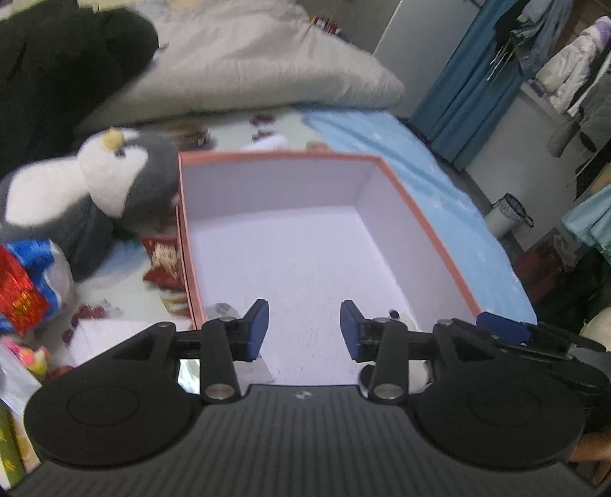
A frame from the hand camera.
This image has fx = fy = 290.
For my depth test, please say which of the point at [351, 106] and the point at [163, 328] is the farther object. The point at [351, 106]
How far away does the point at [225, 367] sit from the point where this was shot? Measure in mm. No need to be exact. 70 mm
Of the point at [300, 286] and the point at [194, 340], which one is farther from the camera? The point at [300, 286]
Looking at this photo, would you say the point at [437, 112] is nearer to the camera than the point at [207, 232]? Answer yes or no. No
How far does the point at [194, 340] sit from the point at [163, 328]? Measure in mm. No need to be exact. 12 mm
